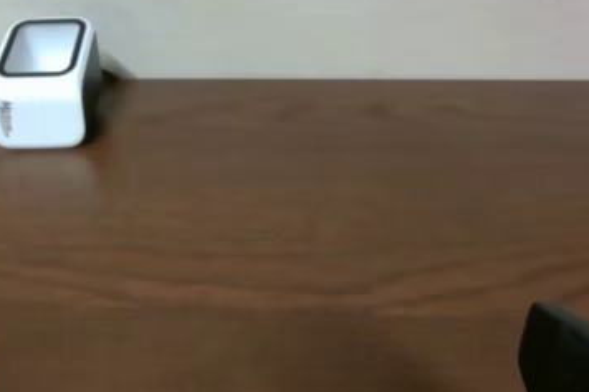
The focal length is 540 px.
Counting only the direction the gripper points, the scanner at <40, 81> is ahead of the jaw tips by 0.37 m.
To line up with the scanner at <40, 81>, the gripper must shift left.
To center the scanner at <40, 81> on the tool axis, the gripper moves 0.17 m left and 0.05 m down.
